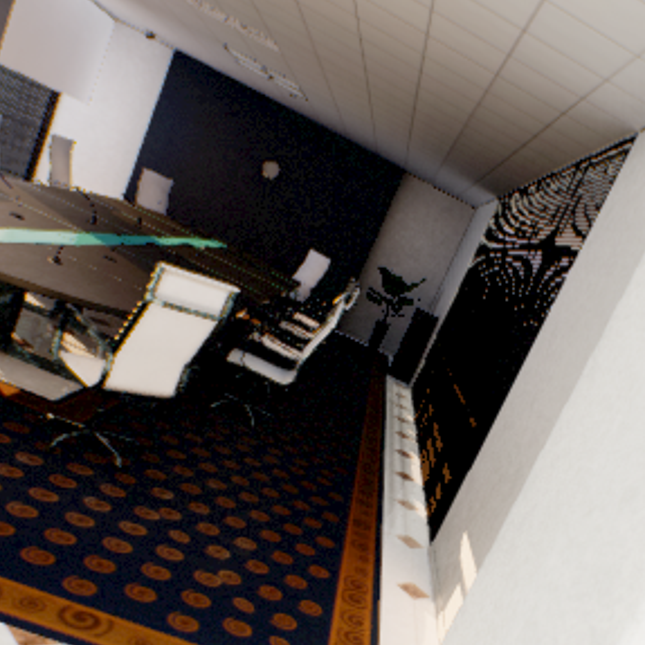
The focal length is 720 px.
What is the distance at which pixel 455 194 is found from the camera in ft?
41.5

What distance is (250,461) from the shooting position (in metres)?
5.09

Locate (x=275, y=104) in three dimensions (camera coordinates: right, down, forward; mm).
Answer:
(-604, -3431, 13225)

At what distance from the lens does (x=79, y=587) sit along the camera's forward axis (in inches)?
116

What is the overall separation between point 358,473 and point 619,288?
3.02 meters

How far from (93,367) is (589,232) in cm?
300

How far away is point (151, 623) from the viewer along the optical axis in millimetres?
2871

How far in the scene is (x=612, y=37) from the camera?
11.1 feet

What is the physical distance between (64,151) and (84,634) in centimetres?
813

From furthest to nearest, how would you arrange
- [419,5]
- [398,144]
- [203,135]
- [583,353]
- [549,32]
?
1. [203,135]
2. [398,144]
3. [419,5]
4. [549,32]
5. [583,353]

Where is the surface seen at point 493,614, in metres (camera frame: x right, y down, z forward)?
(0.47, 0.82, 1.87)

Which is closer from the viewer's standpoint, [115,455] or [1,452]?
[1,452]

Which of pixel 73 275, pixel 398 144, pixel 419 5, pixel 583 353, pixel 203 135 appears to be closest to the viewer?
pixel 583 353

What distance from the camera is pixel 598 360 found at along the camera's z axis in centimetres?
200

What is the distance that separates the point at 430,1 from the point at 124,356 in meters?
2.54

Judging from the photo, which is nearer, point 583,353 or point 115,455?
point 583,353

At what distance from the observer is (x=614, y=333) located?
1.97 m

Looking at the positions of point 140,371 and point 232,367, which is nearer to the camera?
point 140,371

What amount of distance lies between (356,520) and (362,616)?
1.28m

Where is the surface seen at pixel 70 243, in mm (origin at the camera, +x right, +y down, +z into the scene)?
(-1703, -476, 5799)

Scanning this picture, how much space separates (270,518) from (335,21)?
372 cm

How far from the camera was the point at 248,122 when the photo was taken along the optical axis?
1329 cm

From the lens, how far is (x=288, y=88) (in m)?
10.8
